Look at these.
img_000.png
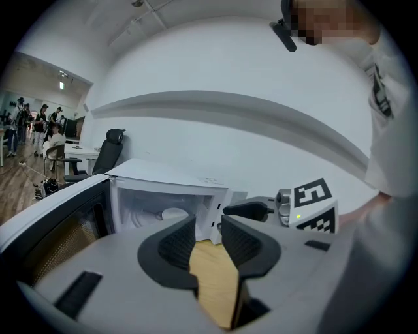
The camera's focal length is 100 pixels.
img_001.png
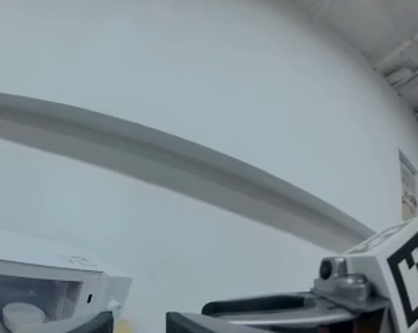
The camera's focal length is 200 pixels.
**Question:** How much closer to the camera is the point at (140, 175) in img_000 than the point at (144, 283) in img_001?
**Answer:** 47.6cm

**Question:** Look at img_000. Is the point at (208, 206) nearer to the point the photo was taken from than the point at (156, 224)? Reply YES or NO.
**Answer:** NO

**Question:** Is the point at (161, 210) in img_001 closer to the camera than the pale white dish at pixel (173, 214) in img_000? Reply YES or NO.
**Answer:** NO

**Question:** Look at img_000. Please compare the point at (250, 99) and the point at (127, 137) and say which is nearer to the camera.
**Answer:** The point at (250, 99)

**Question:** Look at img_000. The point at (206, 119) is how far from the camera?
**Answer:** 71.1cm

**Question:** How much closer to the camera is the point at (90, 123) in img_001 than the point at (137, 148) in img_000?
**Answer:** 13.6cm

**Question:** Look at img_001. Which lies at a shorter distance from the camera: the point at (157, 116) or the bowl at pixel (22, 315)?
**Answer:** The bowl at pixel (22, 315)

